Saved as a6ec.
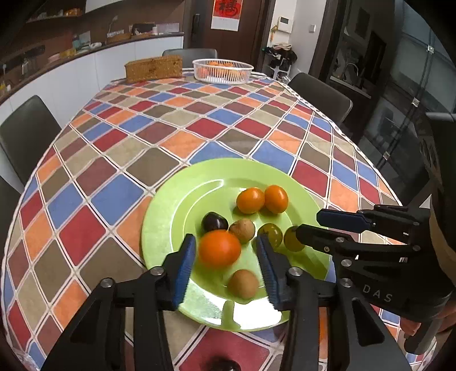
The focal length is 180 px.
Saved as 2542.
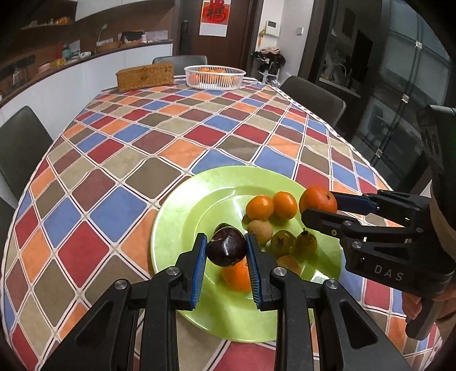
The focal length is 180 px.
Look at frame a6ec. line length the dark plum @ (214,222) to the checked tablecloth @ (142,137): 24.1 centimetres.
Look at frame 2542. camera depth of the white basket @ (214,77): 54.9 centimetres.
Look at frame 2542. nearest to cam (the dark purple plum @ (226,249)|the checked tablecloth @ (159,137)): The dark purple plum.
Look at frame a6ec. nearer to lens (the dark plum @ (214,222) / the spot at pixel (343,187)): The dark plum @ (214,222).
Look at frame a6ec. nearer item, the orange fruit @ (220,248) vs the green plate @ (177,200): The orange fruit.
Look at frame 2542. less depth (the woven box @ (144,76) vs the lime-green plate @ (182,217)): The lime-green plate.
